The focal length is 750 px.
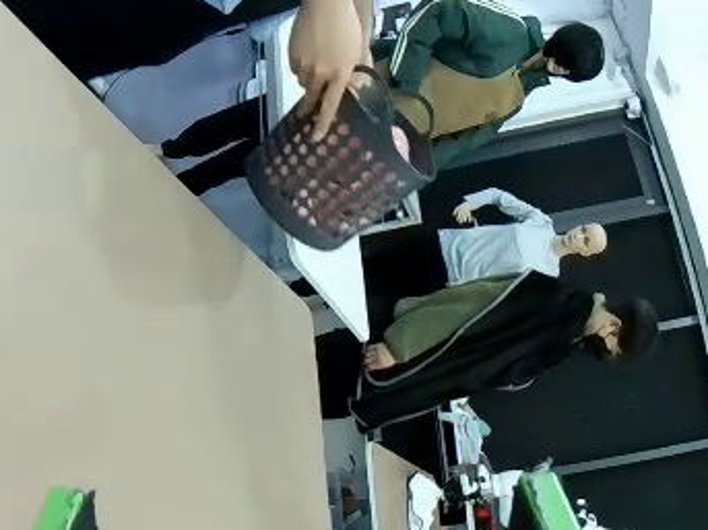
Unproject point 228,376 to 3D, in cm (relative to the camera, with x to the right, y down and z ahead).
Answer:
(-16.4, 14.5, 96.0)

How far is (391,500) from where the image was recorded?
2.284m

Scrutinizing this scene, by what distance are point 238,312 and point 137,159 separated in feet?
0.974

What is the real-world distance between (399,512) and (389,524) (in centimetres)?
17.8

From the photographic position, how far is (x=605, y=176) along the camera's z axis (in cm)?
556.8

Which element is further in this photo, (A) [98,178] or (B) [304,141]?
(B) [304,141]

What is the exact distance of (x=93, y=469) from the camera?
622 millimetres

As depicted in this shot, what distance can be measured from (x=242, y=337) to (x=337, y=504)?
1.570m

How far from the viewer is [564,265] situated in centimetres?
536.2

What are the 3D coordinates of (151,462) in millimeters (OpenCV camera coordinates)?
(-203, 200, 719)

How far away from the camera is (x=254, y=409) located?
1.025m

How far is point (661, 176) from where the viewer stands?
536.4 centimetres

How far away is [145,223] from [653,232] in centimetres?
507.6

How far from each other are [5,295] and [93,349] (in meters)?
0.132

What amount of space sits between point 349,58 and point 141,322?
371mm

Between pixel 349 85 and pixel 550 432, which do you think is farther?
pixel 550 432

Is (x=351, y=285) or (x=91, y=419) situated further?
(x=351, y=285)

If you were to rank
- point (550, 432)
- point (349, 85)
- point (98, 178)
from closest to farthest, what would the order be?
point (98, 178) → point (349, 85) → point (550, 432)

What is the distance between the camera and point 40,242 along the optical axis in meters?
0.609

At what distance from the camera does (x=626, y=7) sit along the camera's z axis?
5.082 metres

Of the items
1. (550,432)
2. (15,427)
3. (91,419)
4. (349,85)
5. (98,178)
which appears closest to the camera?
(15,427)

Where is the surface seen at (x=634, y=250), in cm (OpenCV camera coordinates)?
(206.8, -11.6, 525.9)

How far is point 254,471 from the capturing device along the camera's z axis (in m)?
0.980
